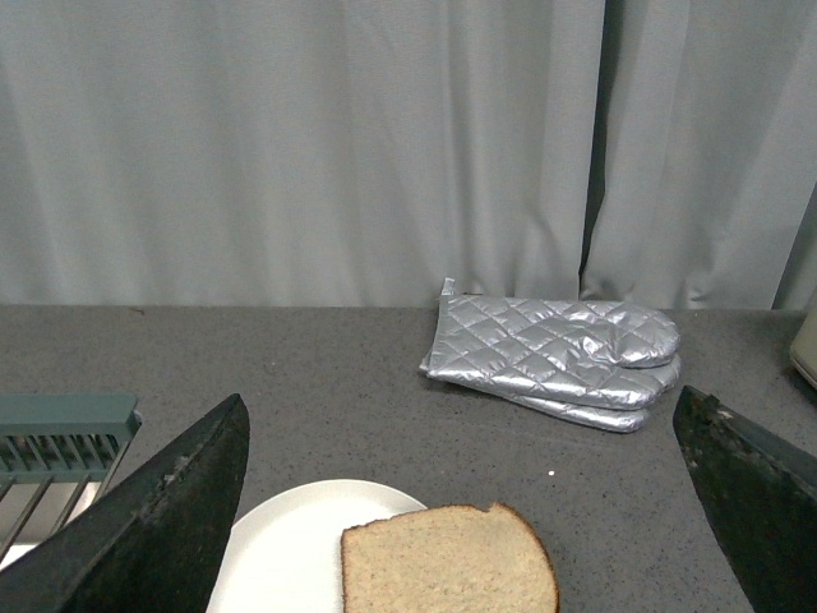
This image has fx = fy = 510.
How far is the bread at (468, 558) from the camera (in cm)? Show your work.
Physical span ≈ 13.6 cm
Endpoints: (342, 558), (548, 558)
Span in the image = 548 − 342 = 206 px
Distance from the camera = focal length × physical span ÷ span in the image = 510 × 13.6 ÷ 206 = 33.7 cm
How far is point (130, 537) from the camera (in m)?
0.064
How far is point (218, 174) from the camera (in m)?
0.548
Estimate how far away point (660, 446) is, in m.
0.459
